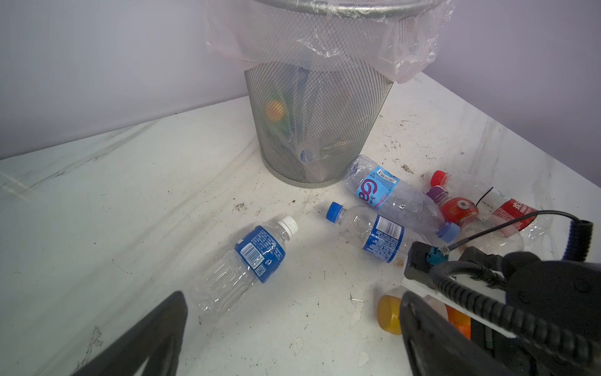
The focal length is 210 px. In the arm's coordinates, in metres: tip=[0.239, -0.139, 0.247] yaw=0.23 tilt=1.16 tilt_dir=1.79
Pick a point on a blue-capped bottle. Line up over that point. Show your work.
Blue-capped bottle: at (399, 202)
Going straight down, the gripper lands at: (287, 350)
Offset right in the image ≈ 0.181 m
Offset up in the image ≈ 0.181 m
Image right, in the arm's axes = (cos(yaw), sin(yaw)) = (cos(0.23), sin(0.23)) = (0.974, 0.228)
Image up, in the arm's axes = (-sin(yaw), cos(yaw)) = (-0.228, 0.974)
Move = offset right × image right + offset up × image up = 0.181 × (0.974, 0.228) + 0.181 × (-0.228, 0.974) = (0.135, 0.218) m
Goal = tip + move = (0.239, -0.139) + (0.135, 0.218) = (0.374, 0.079) m
Distance to move = √(0.135² + 0.218²) = 0.256 m
Lined up to begin with (within 0.02 m)? 0.256 ≥ 0.02, so no
